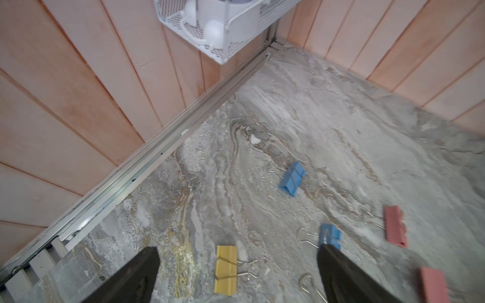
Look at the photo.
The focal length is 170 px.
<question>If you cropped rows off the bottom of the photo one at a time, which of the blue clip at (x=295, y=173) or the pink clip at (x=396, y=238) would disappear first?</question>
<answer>The pink clip</answer>
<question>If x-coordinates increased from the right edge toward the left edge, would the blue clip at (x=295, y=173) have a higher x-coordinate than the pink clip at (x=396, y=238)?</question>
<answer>Yes</answer>
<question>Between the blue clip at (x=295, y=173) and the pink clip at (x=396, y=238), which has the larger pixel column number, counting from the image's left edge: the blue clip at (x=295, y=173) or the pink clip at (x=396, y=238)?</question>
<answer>The pink clip</answer>
